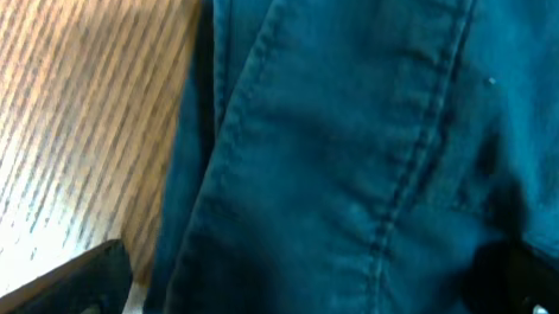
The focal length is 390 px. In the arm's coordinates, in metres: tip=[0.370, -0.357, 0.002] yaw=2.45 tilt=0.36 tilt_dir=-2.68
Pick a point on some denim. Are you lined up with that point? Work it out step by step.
Denim: at (440, 93)
Where the gripper would land: (315, 259)
Error right in the picture ~ 0.029 m
Error up in the picture ~ 0.041 m
Picture right, in the arm's axes = (cos(yaw), sin(yaw)) = (cos(2.45), sin(2.45)) = (-0.770, 0.638)
Picture up, in the arm's axes = (-sin(yaw), cos(yaw)) = (-0.638, -0.770)
Move = error right * picture right + error up * picture up = 0.029 * (-0.770, 0.638) + 0.041 * (-0.638, -0.770) = (-0.048, -0.013) m
Goal = tip + move = (0.370, -0.357) + (-0.048, -0.013) = (0.322, -0.370) m
Distance to move = sqrt((-0.048)**2 + (-0.013)**2) = 0.050 m
Lined up (within 0.02 m)? 0.050 >= 0.02, so no
